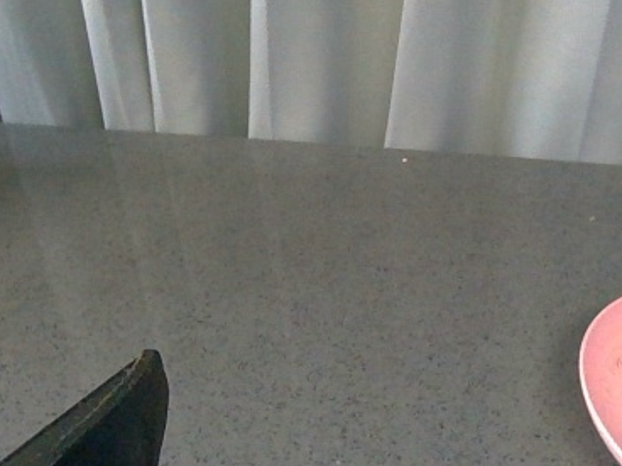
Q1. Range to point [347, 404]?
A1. around 41.5 centimeters

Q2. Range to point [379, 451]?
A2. around 38.3 centimeters

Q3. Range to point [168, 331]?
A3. around 48.5 centimeters

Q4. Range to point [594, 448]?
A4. around 37.2 centimeters

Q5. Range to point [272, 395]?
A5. around 42.5 centimeters

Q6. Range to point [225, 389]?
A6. around 43.3 centimeters

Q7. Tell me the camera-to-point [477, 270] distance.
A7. around 53.3 centimeters

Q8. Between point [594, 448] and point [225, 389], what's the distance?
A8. around 22.5 centimeters

